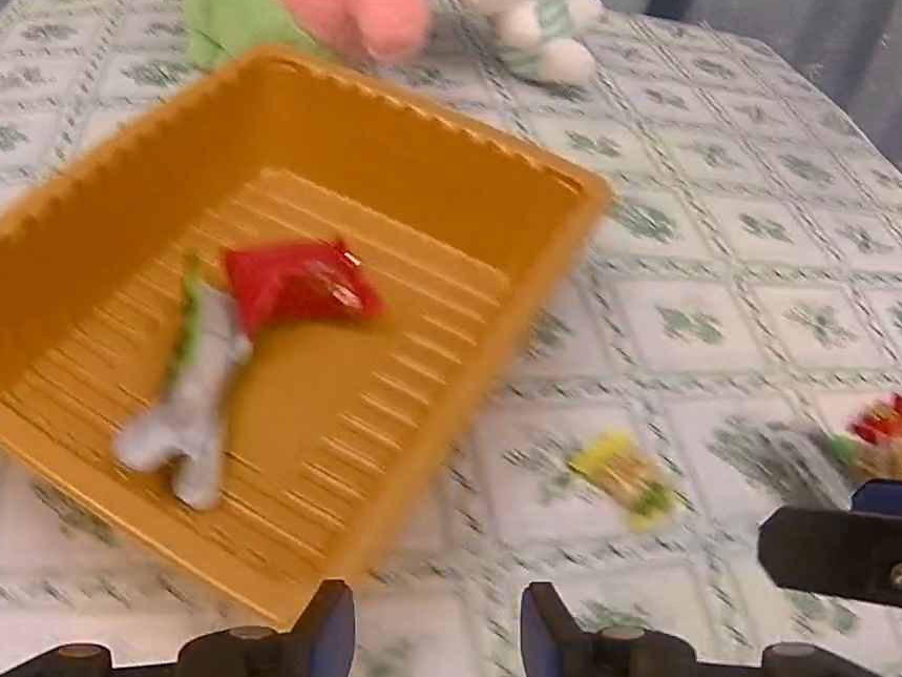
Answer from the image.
In the sentence 'the orange plastic tray at [44, 332] is ___ than the red packet at [307, 281]', which word makes the sentence true, smaller or bigger?
1) bigger
2) smaller
=> 1
Along a one-metre shelf, which could you line up fewer of, end to end: the orange plastic tray at [44, 332] or the red packet at [307, 281]?
1) the orange plastic tray
2) the red packet
=> 1
